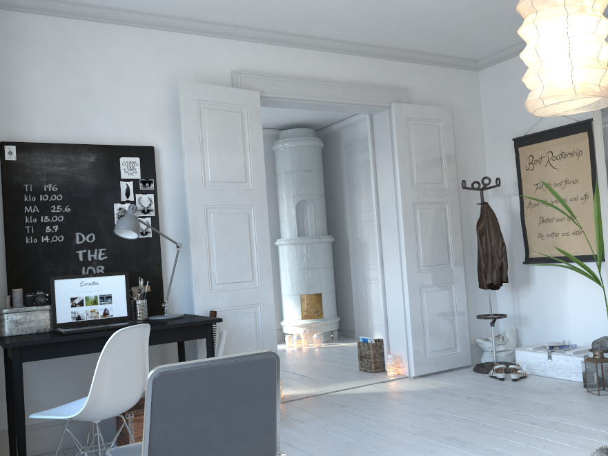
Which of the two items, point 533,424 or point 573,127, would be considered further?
point 573,127

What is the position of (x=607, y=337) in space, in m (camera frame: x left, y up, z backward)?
(-2.23, -0.81, -4.51)

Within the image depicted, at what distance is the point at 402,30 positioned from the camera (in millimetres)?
4868

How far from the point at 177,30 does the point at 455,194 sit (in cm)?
277

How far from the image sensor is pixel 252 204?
4477 millimetres

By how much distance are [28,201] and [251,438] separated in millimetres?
2525

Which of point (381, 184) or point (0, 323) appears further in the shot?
point (381, 184)

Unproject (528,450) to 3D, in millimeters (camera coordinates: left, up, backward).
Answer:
(-1167, -1153, -3168)

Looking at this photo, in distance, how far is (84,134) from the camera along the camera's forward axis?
4000 millimetres

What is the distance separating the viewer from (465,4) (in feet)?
14.6

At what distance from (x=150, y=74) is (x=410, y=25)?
203 centimetres

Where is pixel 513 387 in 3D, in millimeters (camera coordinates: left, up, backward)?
(-1573, -1196, -4584)

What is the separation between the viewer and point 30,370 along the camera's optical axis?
372 centimetres

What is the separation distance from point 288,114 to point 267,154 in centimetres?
92

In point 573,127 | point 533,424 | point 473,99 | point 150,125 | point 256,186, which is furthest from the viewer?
point 473,99

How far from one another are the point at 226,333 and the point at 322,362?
248 centimetres

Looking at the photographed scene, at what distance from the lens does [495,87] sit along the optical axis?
18.9ft

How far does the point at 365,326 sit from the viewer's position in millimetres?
7702

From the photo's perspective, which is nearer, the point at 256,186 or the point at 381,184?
the point at 256,186

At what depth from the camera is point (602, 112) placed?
7.38 metres

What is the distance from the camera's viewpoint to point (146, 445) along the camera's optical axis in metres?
1.73

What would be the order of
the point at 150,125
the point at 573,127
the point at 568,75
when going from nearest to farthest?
1. the point at 568,75
2. the point at 150,125
3. the point at 573,127

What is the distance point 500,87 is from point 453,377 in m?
2.67
